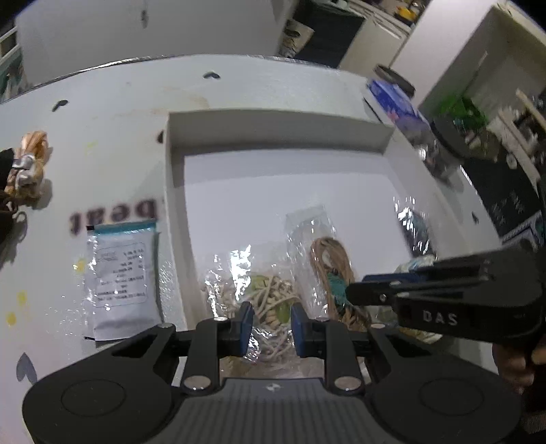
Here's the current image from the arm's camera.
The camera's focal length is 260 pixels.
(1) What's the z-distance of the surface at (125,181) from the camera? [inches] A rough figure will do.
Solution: 9 in
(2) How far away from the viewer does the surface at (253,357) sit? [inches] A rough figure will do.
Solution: 6 in
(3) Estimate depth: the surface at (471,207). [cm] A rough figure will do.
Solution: 40 cm
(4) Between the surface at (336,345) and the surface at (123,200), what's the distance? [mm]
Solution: 230 mm
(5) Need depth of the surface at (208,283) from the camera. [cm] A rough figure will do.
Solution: 20 cm
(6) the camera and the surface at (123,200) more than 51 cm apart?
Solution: No
